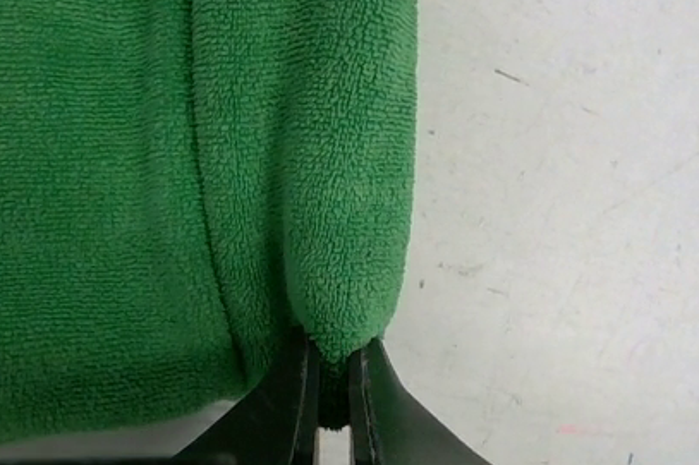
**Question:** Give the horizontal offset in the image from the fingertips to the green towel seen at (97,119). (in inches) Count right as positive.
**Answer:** -2.0

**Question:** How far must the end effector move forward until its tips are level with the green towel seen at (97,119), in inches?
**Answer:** 1.4

